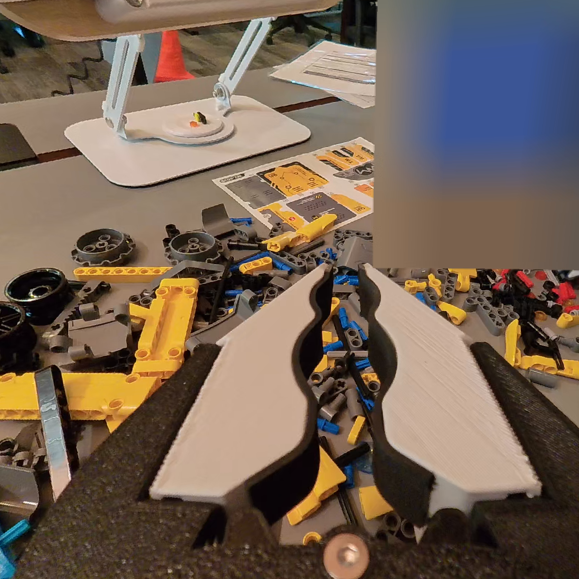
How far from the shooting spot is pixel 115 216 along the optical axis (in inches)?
13.71

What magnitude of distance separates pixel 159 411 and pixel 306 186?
332 millimetres

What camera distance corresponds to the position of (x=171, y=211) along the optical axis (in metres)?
0.355

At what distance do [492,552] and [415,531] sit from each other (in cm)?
12.3

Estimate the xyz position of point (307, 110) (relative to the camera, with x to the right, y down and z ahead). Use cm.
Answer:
(3.2, -23.5, 53.3)

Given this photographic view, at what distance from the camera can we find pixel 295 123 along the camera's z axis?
48.9cm

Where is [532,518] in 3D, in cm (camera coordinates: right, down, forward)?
(3.8, 3.5, 5.3)

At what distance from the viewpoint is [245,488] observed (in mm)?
64

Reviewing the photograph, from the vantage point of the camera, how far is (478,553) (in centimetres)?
4.7

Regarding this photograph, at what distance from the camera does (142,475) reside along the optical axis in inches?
2.72

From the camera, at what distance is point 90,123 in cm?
47.6

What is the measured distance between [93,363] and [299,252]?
151 mm

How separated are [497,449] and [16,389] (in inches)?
8.89

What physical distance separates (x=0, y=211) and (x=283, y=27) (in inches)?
174.12

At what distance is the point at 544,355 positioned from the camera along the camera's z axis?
221 mm

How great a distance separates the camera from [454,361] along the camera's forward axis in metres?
0.084

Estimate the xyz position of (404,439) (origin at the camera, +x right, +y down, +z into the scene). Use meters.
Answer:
(0.022, 0.028, 0.068)
